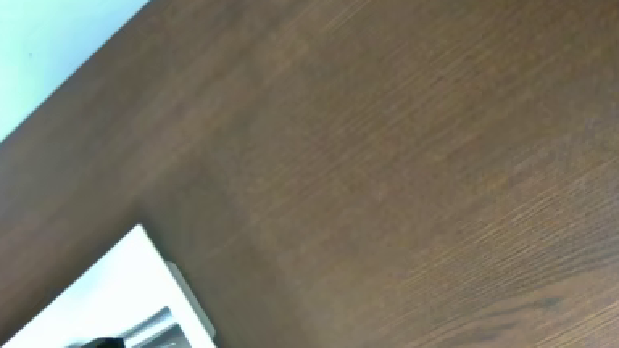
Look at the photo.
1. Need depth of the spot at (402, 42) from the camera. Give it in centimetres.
around 41.3 centimetres
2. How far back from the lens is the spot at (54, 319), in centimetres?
around 49.4 centimetres
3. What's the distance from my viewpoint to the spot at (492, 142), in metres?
around 0.380 metres
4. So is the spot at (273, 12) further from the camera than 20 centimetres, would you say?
yes
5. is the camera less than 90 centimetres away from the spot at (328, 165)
yes
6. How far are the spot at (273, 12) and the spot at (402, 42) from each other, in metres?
around 0.123 metres
